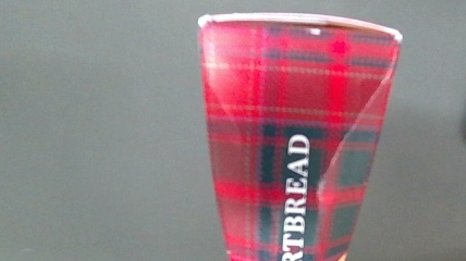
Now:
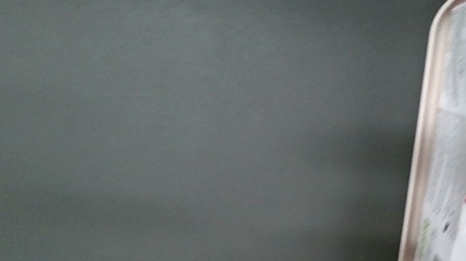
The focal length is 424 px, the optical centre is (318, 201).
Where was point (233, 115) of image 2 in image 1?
[366, 0]
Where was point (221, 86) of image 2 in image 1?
out of view
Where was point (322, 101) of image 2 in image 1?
out of view
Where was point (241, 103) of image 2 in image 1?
out of view
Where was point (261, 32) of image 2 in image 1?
out of view
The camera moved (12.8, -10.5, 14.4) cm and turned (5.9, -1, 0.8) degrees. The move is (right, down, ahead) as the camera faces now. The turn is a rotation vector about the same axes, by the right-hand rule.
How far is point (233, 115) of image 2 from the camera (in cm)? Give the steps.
Match in image 1: (366, 0)
Lens distortion: small
With the camera's turn undone = (366, 0) rotated by (-5.9, 1, -0.8) degrees = (369, 50)
Disparity in x = 369 - 233 = 136 px
Pixels from centre = 369 - 318 = 51 px
Depth = (focal length × move right - pixels from centre × move ahead) / disparity = (424 × 12.8 - 51 × 14.4) / 136 = (5427.2 - 734.4) / 136 = 4692.8 / 136 = 34.5 cm
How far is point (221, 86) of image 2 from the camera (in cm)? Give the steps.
Match in image 1: out of view, so can't triangulate
Estimated depth ≈ 33.7 cm
